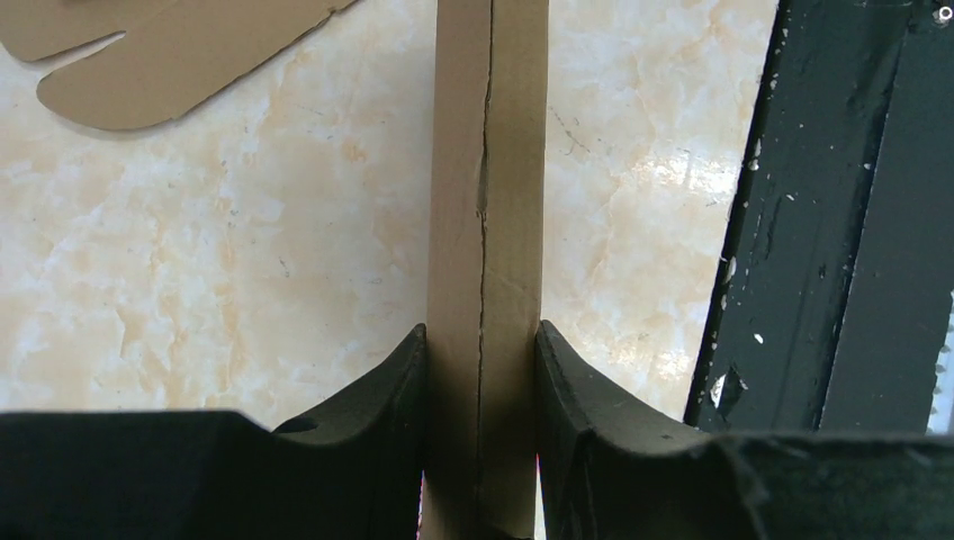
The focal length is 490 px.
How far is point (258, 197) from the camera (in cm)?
26.6
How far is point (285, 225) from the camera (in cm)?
26.5
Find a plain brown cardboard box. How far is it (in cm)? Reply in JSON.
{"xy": [492, 30], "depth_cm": 11.9}
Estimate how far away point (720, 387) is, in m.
0.26
